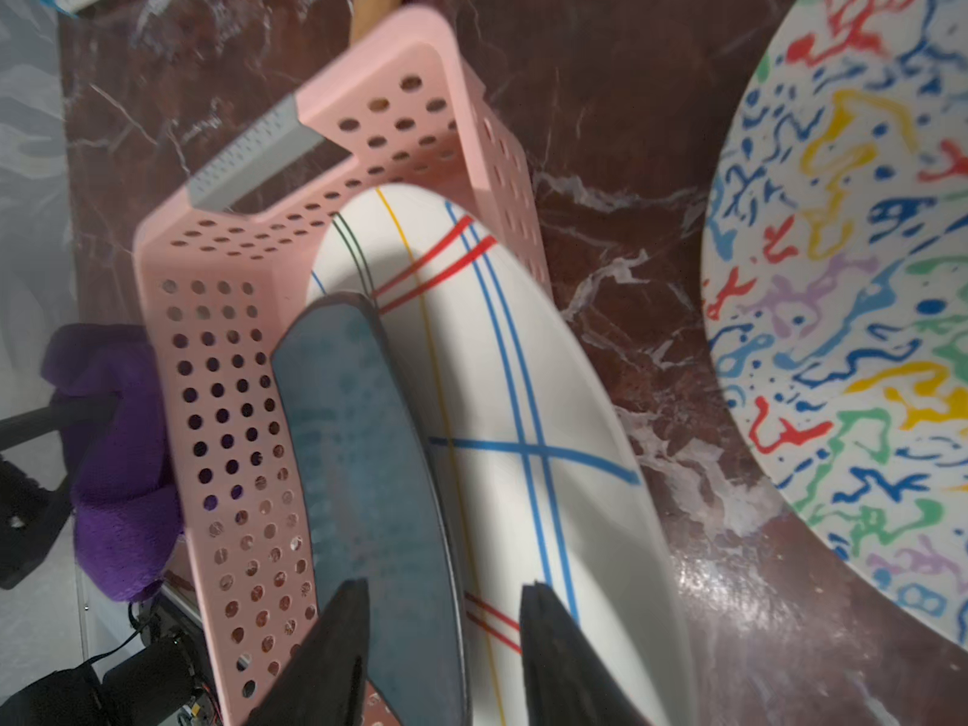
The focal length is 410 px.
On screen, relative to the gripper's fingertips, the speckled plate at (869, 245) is higher.
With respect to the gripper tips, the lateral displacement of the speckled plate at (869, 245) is 5.2 inches to the right.
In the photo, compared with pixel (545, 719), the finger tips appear higher.
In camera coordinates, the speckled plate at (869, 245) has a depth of 5.1 inches.
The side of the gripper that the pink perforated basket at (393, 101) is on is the left.
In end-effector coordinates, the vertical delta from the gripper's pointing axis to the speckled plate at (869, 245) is 2.4 inches up.
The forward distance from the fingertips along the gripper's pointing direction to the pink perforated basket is 4.2 inches.
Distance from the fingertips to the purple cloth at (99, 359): 8.5 inches.
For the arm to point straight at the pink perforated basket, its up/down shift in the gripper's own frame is 4.0 inches up.
